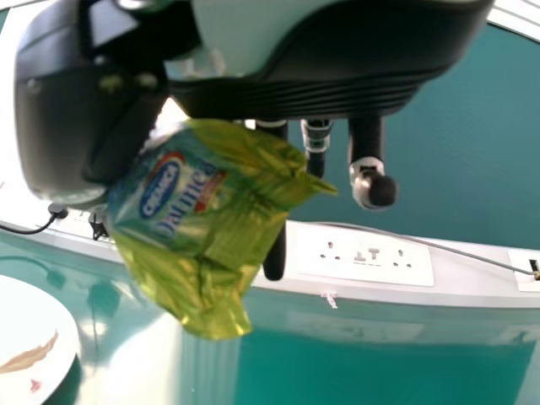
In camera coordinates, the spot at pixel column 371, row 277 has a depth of 447mm.
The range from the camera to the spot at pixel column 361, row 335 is 357mm.
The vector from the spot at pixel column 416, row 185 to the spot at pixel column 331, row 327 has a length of 299mm.
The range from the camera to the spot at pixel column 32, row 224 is 477mm.
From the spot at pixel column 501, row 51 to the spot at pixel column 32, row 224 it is 947mm.
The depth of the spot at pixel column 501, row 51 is 488mm.
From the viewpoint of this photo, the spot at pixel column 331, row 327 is 368mm away.
